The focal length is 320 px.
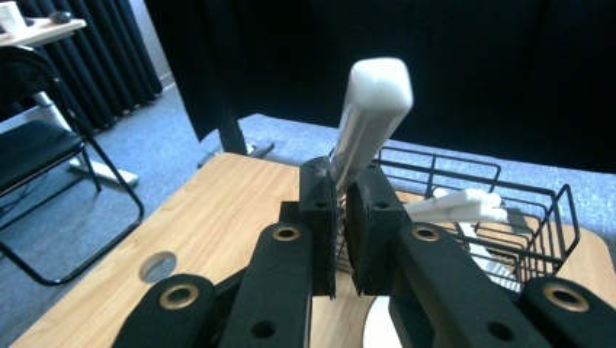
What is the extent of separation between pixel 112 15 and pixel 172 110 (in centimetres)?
64.5

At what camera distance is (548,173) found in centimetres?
136.4

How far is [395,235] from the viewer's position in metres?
0.077

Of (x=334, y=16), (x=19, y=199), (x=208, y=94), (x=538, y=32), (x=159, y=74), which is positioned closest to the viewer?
(x=538, y=32)

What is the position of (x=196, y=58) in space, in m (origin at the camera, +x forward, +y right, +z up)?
(1.285, -0.455, 0.476)

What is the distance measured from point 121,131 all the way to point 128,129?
0.043 m

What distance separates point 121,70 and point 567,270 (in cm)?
240.4

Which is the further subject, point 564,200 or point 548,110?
point 564,200

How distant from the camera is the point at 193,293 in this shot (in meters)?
0.058

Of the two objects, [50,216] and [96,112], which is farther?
[96,112]

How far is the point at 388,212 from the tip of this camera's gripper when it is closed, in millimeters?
37

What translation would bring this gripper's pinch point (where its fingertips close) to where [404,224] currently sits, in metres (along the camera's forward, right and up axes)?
(-0.034, 0.015, -0.005)

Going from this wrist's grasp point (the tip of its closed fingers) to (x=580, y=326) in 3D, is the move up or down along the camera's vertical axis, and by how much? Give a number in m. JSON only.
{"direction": "down", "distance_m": 0.017}

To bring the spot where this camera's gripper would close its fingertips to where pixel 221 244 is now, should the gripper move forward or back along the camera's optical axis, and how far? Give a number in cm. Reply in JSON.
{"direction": "forward", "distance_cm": 32.2}

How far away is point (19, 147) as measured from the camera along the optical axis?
109.7 cm

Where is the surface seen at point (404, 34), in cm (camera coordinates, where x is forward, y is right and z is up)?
(105.9, 32.5, 47.6)

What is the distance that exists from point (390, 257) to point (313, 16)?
4.132 ft

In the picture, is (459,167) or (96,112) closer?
(459,167)

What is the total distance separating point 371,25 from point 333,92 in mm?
321

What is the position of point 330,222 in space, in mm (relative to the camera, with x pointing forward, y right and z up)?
(80, 6, -12)

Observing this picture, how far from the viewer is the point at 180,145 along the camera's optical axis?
5.899ft

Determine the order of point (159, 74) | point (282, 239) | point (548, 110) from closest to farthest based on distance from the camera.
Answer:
point (282, 239) → point (548, 110) → point (159, 74)

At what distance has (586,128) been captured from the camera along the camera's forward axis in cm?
97.9

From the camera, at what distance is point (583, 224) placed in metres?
1.153

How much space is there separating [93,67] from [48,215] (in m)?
0.941

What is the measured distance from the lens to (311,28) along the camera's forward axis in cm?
120.8

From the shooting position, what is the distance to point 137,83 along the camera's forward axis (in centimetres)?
214.0
